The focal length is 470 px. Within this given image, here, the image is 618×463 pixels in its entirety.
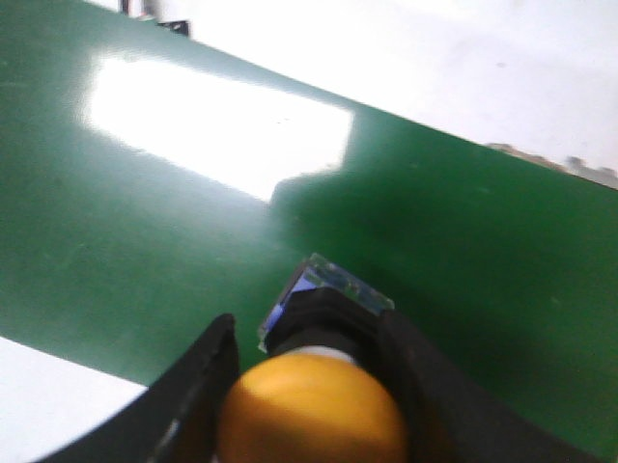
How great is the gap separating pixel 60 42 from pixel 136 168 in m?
0.061

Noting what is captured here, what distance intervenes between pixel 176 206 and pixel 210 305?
0.046 metres

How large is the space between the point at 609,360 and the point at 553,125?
0.428 feet

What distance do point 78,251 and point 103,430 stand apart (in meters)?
0.157

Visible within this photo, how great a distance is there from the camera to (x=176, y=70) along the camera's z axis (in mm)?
202

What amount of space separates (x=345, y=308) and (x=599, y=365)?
0.147 meters

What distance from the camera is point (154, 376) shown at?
8.34 inches

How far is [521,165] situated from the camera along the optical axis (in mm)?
202

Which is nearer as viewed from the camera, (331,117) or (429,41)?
(331,117)

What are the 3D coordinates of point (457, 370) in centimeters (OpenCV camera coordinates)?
(2.7, 2.7, 8.6)

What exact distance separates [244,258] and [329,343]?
0.352 feet

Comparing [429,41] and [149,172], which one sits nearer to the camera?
[149,172]

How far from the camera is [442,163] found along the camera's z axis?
0.666 ft

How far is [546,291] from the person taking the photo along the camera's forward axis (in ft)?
0.677

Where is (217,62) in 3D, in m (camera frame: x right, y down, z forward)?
(-0.037, -0.067, 0.202)

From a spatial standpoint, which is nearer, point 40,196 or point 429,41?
point 40,196

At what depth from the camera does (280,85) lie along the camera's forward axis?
0.202m

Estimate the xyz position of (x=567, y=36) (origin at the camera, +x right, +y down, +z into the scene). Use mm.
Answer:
(146, -103, 269)

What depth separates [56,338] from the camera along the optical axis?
21.1 centimetres

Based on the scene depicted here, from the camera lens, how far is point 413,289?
207 mm

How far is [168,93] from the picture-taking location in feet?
0.667
